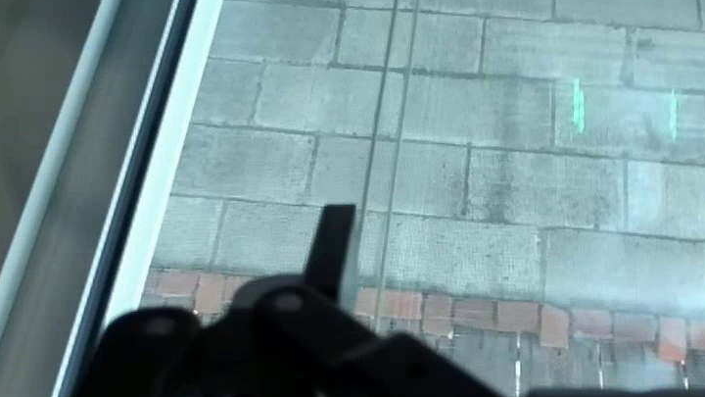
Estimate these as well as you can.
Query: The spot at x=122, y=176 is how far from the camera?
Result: 0.290 m
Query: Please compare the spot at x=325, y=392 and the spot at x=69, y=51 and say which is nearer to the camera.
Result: the spot at x=325, y=392
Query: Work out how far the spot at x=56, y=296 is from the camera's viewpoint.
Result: 0.269 m
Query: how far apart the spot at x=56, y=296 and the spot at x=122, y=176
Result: 0.051 m
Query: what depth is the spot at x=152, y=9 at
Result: 0.316 m
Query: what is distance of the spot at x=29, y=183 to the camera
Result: 0.276 m
